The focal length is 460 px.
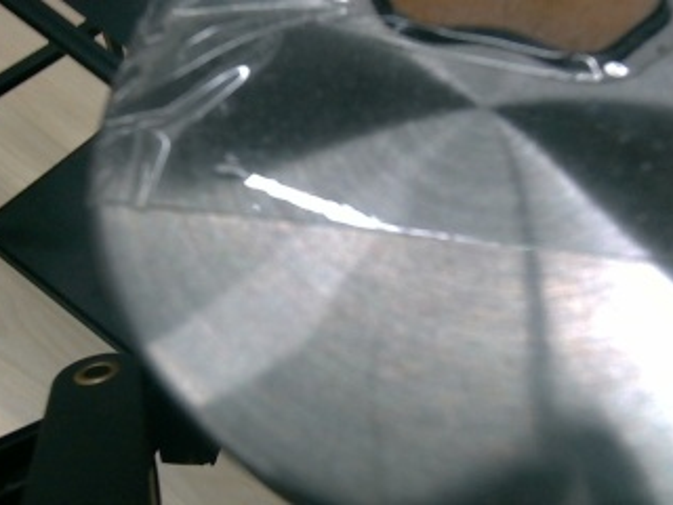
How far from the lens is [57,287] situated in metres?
0.489

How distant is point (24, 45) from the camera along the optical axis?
1.970ft

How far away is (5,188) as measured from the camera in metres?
0.520

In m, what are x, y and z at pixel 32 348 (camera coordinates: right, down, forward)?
(-0.308, 0.097, 0.469)

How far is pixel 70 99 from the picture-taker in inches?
22.73

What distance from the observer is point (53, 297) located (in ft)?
1.597

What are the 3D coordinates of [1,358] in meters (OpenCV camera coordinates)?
(-0.332, 0.105, 0.459)

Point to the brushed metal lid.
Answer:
[493,316]

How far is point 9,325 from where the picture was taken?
47.1 centimetres

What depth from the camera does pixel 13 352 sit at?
0.463 metres

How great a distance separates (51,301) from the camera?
490 mm
